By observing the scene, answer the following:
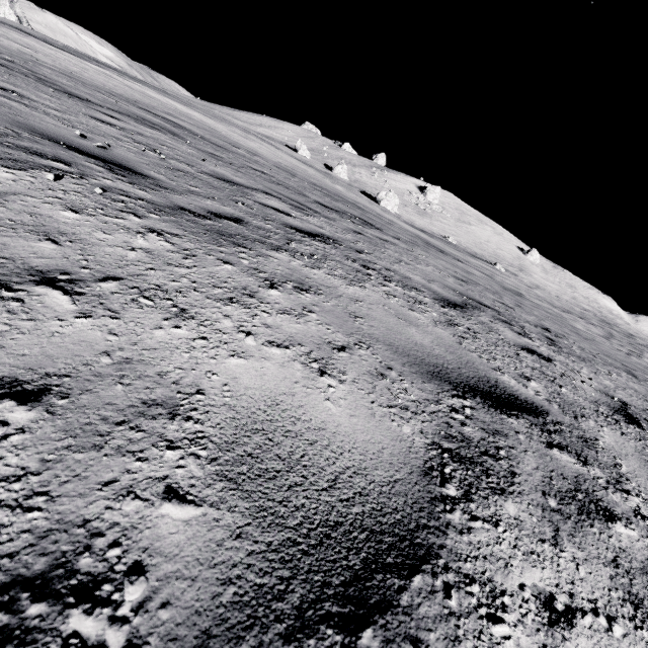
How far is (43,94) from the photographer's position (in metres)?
5.14

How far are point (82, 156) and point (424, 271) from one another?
5.22 m

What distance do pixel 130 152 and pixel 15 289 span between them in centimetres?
390

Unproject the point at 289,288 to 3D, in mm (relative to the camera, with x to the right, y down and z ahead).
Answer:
(-236, -243, 2191)

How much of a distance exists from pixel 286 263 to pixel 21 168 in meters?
1.85

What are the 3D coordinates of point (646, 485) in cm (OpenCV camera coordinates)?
(197, 99, 198)

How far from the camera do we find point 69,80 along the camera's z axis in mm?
8039

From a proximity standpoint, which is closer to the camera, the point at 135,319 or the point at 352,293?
the point at 135,319

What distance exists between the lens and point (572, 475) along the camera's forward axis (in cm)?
167

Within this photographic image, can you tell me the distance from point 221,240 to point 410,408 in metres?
1.83

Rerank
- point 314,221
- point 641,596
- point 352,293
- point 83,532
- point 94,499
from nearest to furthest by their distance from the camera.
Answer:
point 83,532
point 94,499
point 641,596
point 352,293
point 314,221

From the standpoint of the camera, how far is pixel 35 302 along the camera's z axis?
1.17 meters

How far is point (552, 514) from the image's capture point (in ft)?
4.38

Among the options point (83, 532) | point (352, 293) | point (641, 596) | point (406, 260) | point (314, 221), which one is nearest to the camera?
point (83, 532)

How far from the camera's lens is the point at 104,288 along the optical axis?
1.39 metres

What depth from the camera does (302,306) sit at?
2018 mm

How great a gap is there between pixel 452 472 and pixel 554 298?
155ft

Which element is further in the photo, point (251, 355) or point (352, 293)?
point (352, 293)

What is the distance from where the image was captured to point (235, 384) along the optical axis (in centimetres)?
123

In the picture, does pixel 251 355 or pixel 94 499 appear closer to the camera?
pixel 94 499

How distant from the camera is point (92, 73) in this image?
13961mm

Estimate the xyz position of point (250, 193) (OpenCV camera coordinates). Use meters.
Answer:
(-1.20, -2.13, 5.31)

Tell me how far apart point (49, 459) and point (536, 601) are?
4.65ft
